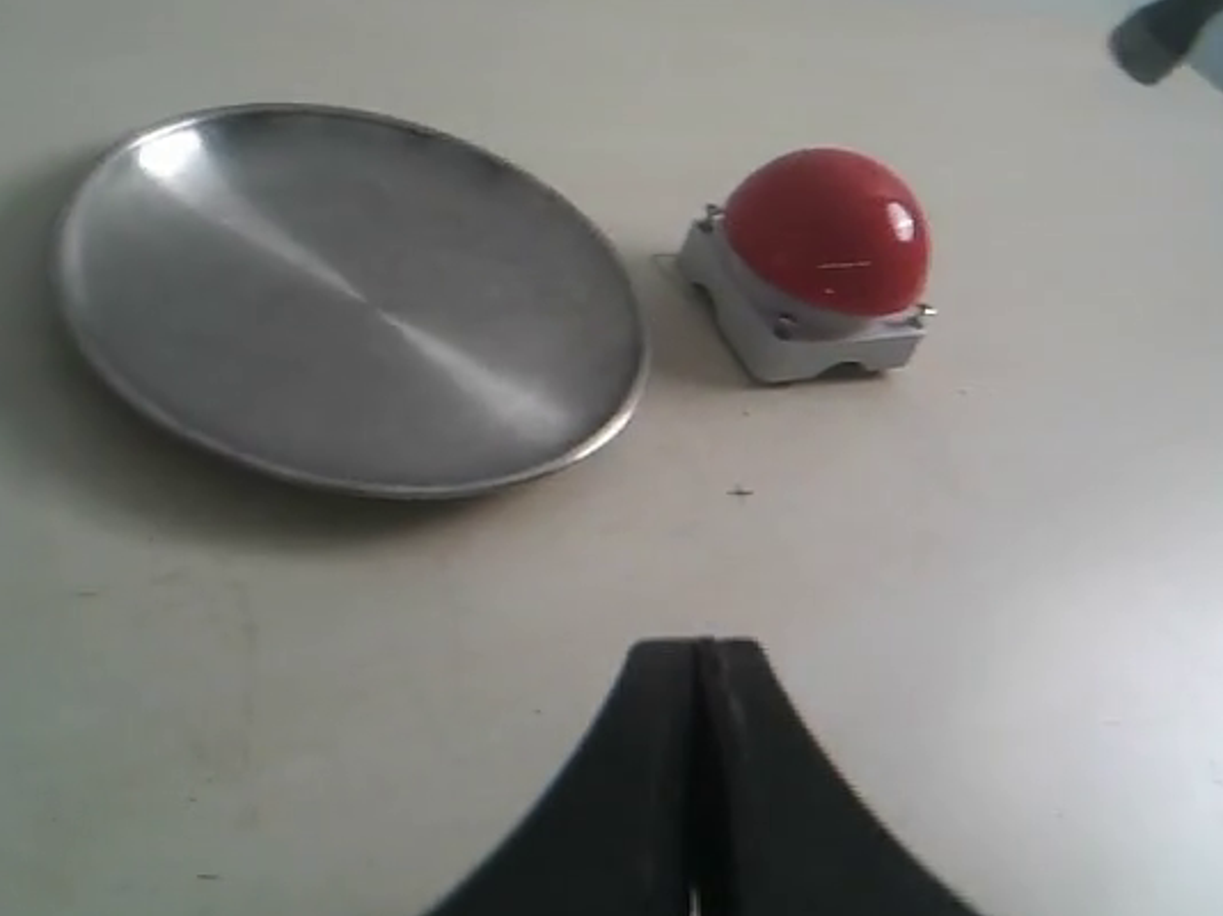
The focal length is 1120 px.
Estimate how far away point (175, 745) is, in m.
0.26
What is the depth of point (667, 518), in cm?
35.8
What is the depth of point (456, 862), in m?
0.26
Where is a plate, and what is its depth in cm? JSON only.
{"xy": [342, 301], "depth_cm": 37.5}
